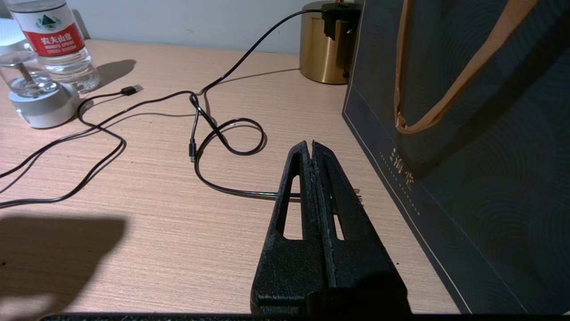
1. How much more distant from the viewpoint is point <118, 133> than point <259, 218>?
1) 9.6 cm
2) 5.0 cm
3) 2.6 cm
1
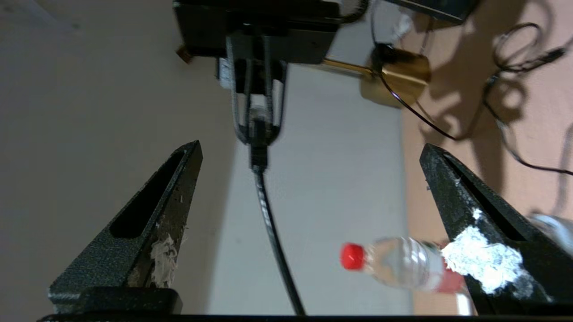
2. How much more distant from the viewpoint is point <404, 296> than point <49, 243>?
1) 12.6 cm
2) 8.6 cm
2
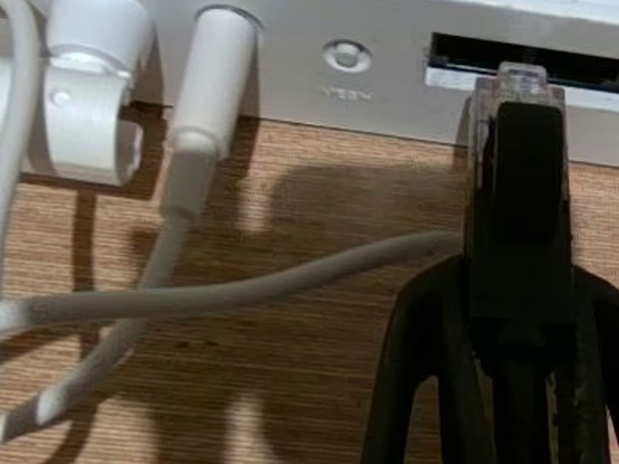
3. How much more distant from the viewpoint is point <343, 104> than point <598, 335>?
1) 9.9 cm
2) 4.5 cm
2
